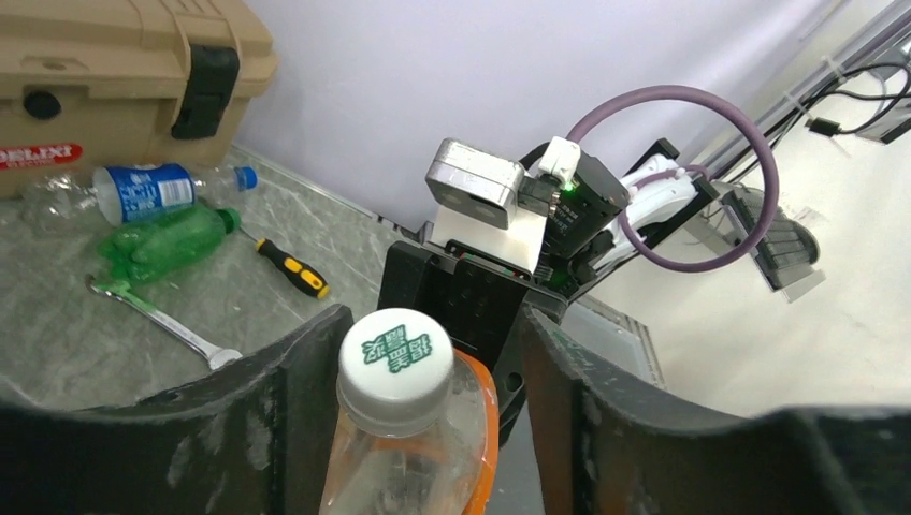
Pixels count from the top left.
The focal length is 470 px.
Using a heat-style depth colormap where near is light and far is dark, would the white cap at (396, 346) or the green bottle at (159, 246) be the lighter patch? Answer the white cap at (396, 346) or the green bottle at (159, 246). the white cap
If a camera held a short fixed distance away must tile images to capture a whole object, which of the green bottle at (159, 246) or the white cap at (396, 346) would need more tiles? the green bottle
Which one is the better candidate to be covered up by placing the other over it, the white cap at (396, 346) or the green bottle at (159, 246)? the white cap
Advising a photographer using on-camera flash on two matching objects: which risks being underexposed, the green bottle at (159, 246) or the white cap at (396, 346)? the green bottle
